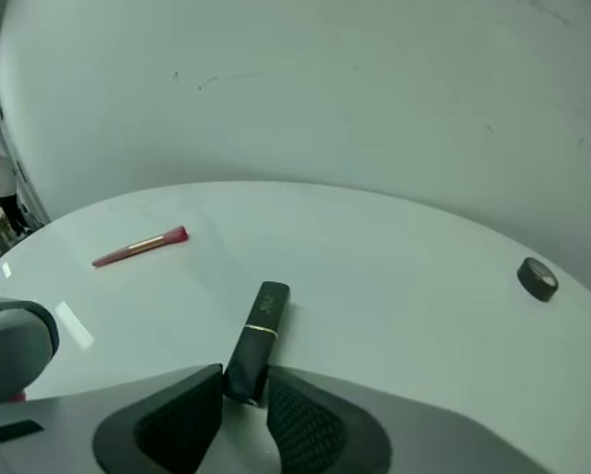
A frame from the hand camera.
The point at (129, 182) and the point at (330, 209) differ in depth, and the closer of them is the point at (330, 209).
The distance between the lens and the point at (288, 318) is fourteen centimetres.
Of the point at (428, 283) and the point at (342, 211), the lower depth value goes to the point at (428, 283).
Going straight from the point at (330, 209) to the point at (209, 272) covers seventeen centimetres.
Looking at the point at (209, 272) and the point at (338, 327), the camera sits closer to the point at (338, 327).
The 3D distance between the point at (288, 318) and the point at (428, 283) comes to thirteen centimetres.
